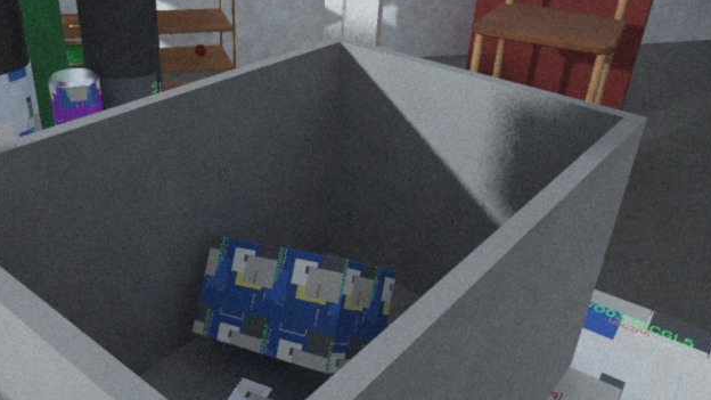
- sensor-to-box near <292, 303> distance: 452 millimetres
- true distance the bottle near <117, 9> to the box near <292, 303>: 420 millimetres
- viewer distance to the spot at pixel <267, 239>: 577 millimetres
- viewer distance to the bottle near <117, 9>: 685 millimetres
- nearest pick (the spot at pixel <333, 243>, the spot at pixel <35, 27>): the spot at pixel <333, 243>
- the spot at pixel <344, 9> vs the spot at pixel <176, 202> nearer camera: the spot at pixel <176, 202>
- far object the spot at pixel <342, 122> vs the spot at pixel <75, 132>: the spot at pixel <342, 122>
